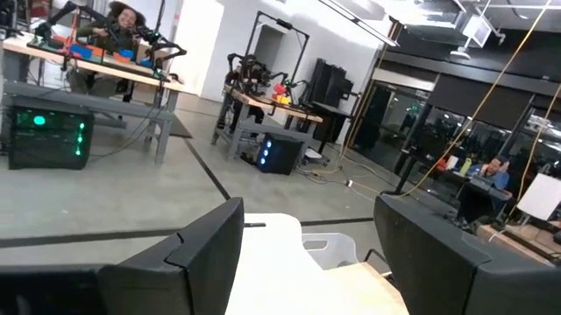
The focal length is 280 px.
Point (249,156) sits 4026mm from the camera.
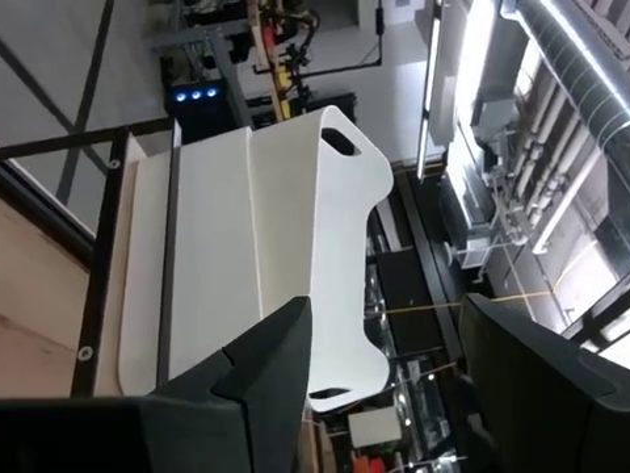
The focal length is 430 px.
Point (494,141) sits 4226mm from the camera.
